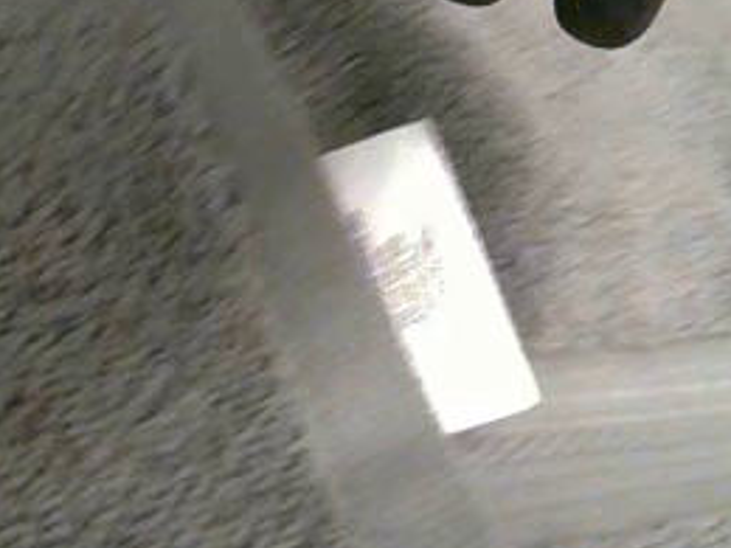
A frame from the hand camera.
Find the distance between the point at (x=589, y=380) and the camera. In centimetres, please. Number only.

20.6

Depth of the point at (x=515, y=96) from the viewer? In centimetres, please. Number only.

21.3

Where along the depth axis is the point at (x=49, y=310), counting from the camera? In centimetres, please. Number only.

14.8

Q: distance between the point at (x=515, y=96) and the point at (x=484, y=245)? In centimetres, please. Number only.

3.5

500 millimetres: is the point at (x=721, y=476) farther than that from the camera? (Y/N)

N.

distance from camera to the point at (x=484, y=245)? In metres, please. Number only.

0.195

